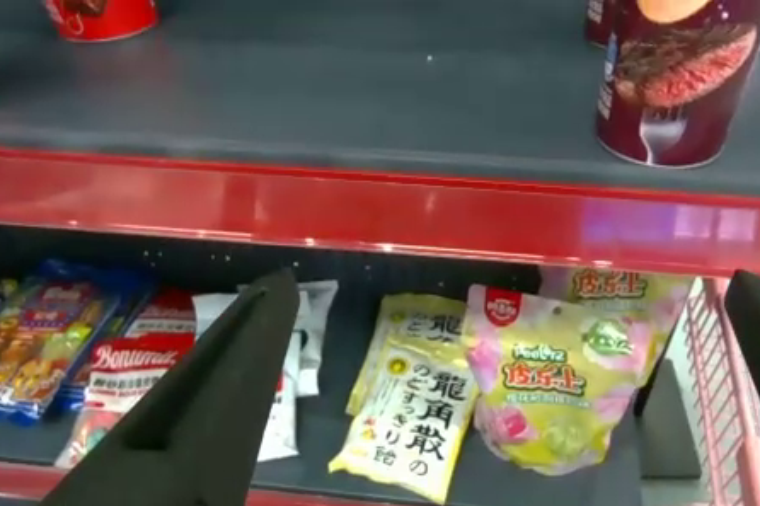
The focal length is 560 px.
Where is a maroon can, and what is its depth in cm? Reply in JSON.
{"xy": [685, 43], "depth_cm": 23.0}
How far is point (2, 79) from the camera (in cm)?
34.6
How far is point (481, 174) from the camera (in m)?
0.270
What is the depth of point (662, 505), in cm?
111.5
